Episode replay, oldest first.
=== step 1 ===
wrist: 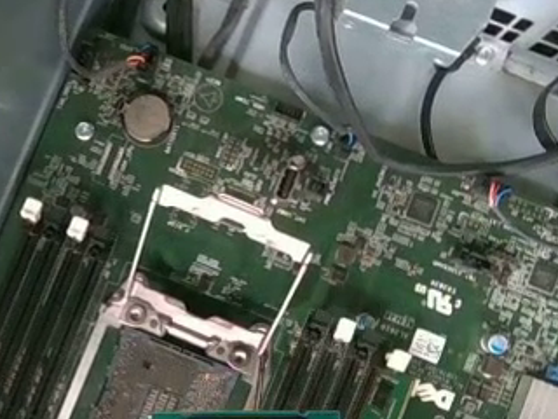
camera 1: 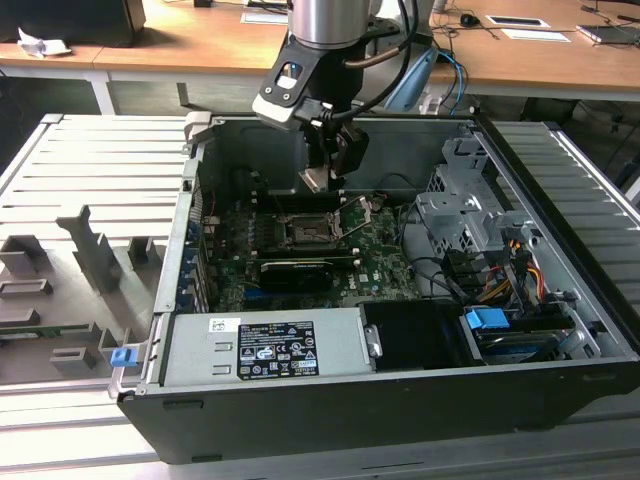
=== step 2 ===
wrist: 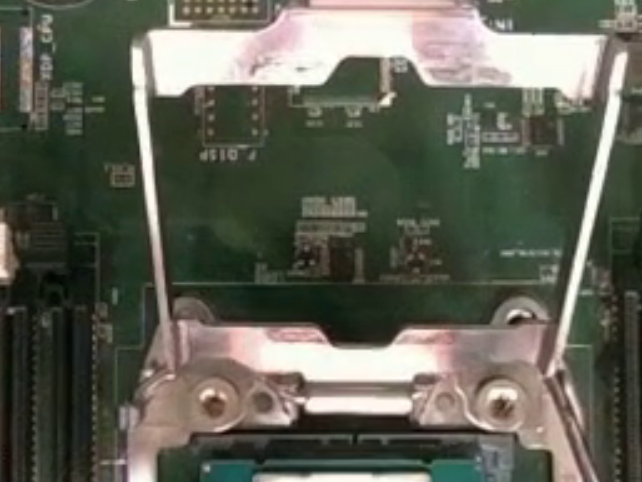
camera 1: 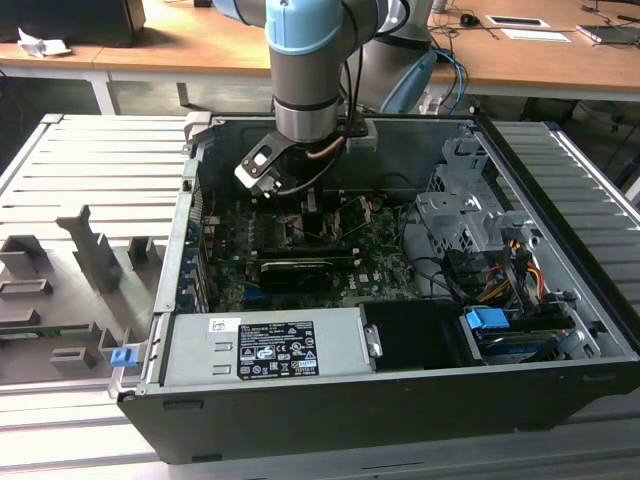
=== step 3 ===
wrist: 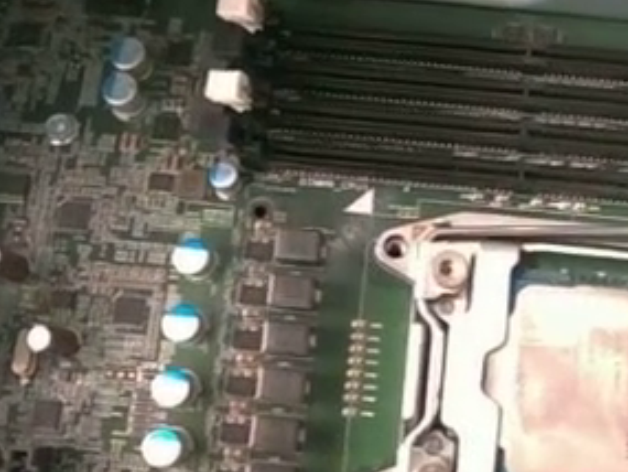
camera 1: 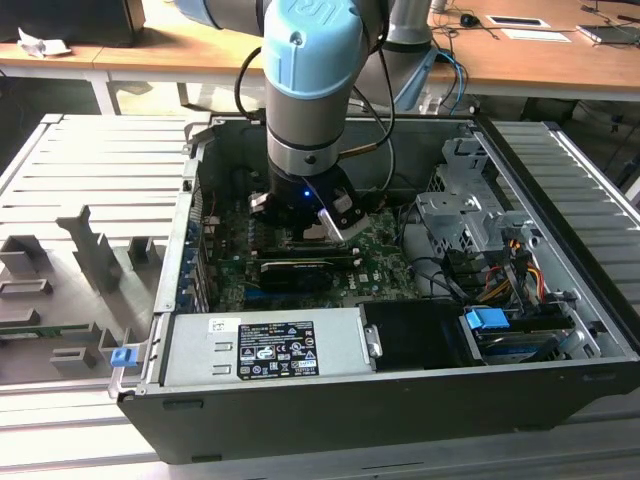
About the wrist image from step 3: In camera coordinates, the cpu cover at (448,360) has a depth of 190 mm.
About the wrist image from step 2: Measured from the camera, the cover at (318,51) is 121 mm away.
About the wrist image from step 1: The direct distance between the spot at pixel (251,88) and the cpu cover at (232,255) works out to 73 mm.
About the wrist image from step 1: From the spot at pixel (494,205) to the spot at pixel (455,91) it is 63 mm.
